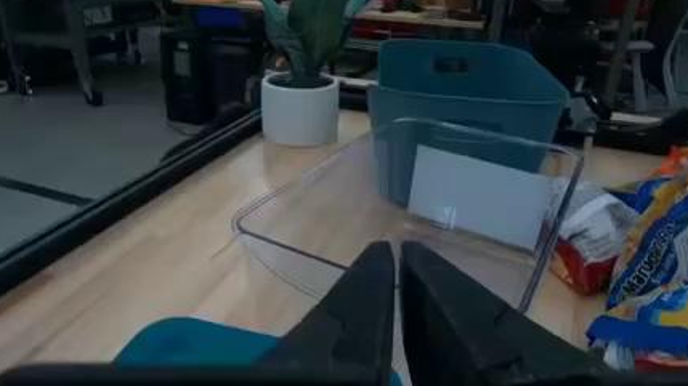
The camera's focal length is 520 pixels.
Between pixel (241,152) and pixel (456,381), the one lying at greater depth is pixel (241,152).
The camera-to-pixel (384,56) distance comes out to 66.3 cm.
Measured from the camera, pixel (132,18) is 363.3 cm away.
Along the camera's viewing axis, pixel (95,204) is 44.8 cm out.
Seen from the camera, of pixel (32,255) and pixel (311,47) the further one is pixel (311,47).
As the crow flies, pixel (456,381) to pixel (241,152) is 56.7 cm.
